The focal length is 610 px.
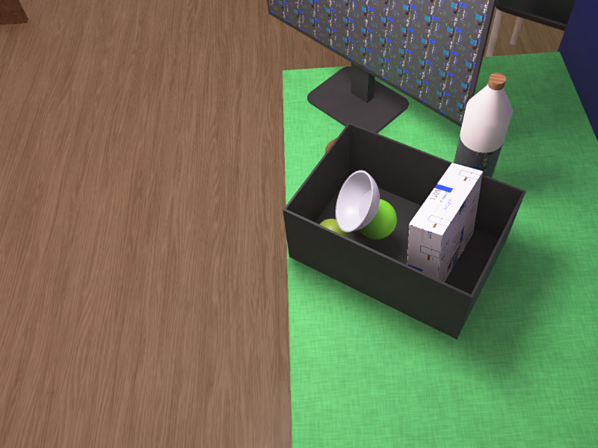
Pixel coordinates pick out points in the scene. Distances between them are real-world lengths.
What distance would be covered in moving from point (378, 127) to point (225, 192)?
3.719 ft

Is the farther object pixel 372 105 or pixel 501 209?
pixel 372 105

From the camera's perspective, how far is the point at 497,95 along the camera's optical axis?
1138 mm

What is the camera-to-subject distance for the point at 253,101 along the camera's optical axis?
9.150ft

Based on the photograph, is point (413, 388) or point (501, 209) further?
point (501, 209)

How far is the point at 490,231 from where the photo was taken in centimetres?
128.5

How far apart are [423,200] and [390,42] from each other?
349 millimetres

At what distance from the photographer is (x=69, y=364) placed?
2103mm

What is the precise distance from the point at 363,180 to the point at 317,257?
18.3cm

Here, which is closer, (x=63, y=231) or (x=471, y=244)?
(x=471, y=244)

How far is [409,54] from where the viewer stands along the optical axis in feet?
4.25

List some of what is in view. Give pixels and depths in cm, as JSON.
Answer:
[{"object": "bottle", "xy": [484, 127], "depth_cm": 117.2}, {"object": "bowl", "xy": [357, 201], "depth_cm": 120.3}, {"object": "monitor", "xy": [394, 53], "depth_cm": 132.5}, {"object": "box", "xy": [445, 222], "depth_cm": 107.3}]

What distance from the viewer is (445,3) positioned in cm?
113.6

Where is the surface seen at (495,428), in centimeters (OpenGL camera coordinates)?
(34.5, -36.0, -106.8)

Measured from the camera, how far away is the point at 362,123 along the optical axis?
1492 mm

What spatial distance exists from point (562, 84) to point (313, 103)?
24.85 inches

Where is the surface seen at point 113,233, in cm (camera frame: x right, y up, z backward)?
(-73.5, -3.7, -241.1)

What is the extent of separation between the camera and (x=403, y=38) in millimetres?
1276
